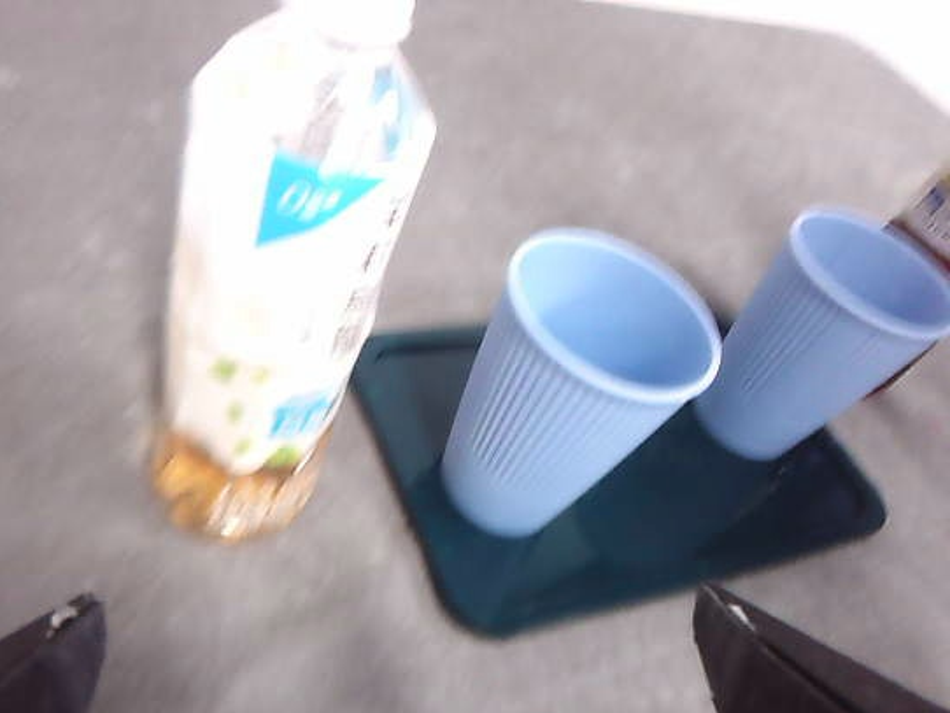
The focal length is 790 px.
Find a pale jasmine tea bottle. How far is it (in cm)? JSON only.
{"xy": [295, 263], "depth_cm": 20.7}
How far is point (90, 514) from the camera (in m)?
0.30
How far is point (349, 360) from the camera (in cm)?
25.2
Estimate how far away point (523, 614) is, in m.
0.32
